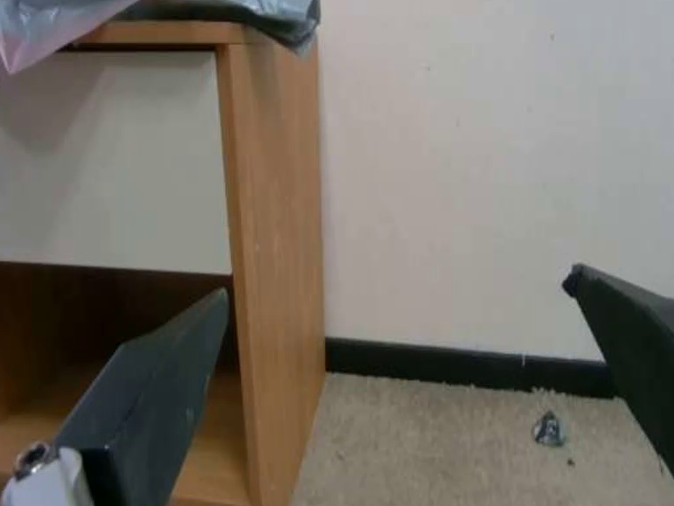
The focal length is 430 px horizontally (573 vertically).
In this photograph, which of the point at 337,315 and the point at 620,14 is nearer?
the point at 620,14

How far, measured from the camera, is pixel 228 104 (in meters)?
0.37

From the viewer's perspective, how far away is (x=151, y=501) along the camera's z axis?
0.286 ft

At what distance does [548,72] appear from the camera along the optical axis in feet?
2.01

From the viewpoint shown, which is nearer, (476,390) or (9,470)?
(9,470)

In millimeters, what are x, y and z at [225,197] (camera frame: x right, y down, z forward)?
(-102, -39, 398)

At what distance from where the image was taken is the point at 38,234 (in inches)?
17.17

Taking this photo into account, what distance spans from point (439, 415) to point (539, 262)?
260 millimetres

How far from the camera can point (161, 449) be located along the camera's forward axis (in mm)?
91

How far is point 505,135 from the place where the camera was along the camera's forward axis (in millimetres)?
648

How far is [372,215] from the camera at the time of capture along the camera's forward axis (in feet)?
2.37

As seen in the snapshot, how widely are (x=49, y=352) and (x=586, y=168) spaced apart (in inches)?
33.68

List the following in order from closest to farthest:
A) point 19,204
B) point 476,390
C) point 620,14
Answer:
point 19,204
point 620,14
point 476,390

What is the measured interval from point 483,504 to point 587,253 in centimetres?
35.1

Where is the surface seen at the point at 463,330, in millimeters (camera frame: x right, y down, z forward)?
(229, 104, 757)

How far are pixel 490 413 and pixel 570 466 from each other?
0.14 meters

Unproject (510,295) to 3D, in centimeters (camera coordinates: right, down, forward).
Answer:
(30.1, 5.5, 72.2)

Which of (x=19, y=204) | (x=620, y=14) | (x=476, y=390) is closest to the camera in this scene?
(x=19, y=204)

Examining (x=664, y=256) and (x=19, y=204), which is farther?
(x=664, y=256)

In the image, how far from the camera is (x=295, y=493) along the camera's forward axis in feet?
1.97

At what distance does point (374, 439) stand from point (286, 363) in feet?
0.73

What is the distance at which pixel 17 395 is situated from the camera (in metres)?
0.62

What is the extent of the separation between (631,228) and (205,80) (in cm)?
66.0
